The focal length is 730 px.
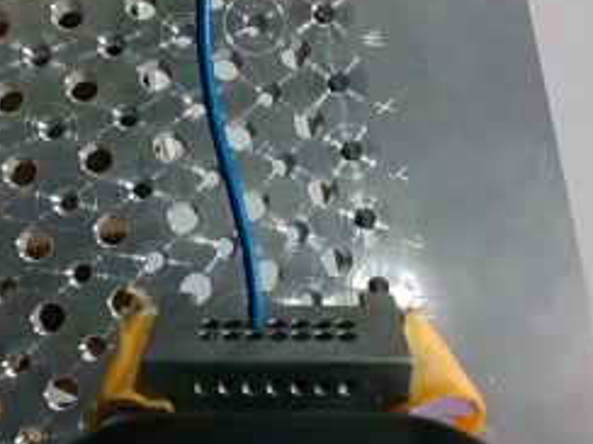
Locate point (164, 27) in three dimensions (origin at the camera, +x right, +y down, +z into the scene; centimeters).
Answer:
(-3.7, -5.4, 20.2)

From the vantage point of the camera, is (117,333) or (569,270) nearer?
(117,333)

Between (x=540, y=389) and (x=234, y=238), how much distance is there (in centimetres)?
9.8

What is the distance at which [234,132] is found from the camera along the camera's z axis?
20.4 centimetres

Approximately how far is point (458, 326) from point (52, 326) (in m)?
0.11

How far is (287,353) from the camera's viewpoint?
10.7cm

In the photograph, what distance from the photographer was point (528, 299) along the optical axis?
0.21 meters

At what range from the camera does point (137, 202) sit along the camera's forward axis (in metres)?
0.20

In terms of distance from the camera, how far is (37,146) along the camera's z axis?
0.19 meters

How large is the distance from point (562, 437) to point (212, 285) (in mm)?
110

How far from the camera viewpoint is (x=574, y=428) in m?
0.21

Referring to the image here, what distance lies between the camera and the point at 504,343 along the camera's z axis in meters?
0.21

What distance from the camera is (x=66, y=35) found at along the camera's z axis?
0.20 metres

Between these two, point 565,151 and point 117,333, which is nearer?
point 117,333

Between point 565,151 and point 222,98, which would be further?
point 565,151

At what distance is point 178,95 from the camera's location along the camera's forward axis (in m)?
0.20

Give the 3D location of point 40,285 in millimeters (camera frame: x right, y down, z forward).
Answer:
(-68, 17, 191)

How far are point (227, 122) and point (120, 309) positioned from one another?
59mm

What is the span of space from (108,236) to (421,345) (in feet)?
0.34

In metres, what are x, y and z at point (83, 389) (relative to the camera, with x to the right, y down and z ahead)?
(-0.056, 0.044, 0.191)

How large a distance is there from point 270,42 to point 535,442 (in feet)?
0.45
